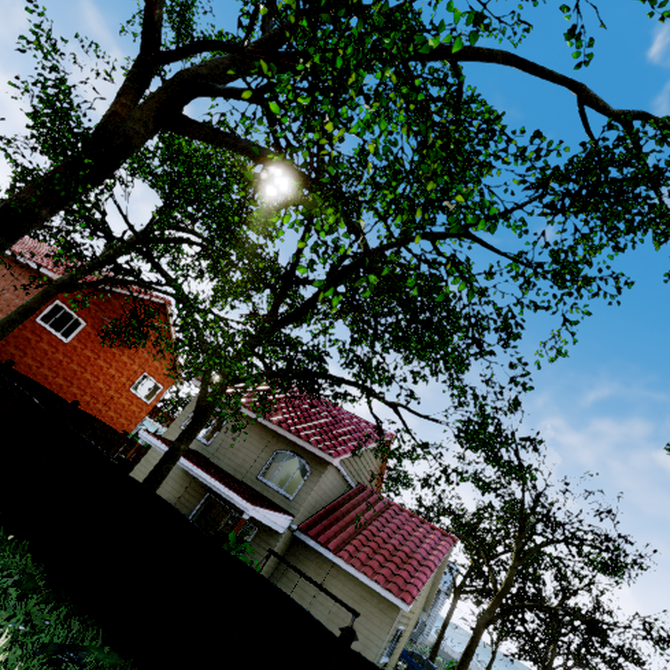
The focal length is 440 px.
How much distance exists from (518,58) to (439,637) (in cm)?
3716

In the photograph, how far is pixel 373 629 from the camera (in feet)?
47.9

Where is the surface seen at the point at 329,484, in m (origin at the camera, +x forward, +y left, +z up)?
(18.29, 0.19, -6.46)

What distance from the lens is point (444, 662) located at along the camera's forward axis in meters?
45.5

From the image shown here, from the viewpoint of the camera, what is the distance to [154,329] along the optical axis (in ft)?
84.6

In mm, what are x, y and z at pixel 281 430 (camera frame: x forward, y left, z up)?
(18707, 2221, -4202)

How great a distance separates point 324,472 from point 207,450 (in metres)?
5.66

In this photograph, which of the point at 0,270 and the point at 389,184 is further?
the point at 0,270

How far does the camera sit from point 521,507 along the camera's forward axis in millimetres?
20288

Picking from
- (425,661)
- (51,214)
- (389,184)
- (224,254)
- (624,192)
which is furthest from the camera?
(425,661)

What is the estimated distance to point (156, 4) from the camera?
10.4 metres

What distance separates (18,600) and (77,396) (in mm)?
20757

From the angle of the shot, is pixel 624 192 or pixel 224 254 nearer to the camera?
pixel 624 192

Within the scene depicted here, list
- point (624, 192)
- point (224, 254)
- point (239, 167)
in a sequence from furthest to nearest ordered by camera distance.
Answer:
1. point (239, 167)
2. point (224, 254)
3. point (624, 192)

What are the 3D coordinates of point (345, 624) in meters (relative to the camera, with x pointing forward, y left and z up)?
(14.97, -0.42, -10.52)

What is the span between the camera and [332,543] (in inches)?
647

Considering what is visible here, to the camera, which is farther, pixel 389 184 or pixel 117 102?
pixel 389 184

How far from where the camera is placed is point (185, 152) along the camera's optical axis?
17523 mm

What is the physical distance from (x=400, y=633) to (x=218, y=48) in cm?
2016

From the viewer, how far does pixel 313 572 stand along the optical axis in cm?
1636

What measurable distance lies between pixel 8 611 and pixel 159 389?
79.5 feet

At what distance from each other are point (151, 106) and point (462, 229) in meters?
8.83

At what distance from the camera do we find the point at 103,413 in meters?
27.5
